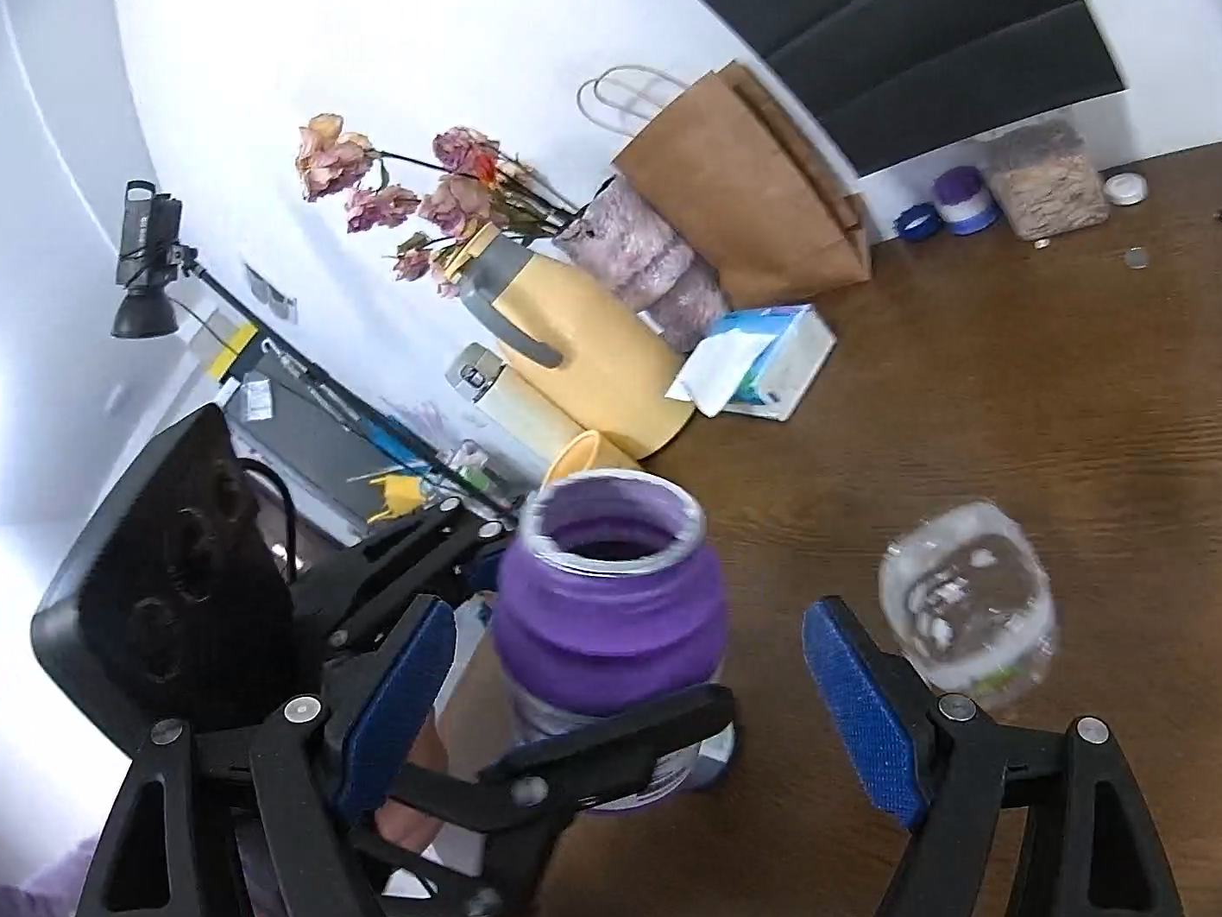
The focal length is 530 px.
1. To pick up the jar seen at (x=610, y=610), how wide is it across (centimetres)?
Approx. 5.1cm
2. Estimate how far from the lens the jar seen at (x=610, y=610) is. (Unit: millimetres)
Approx. 98mm
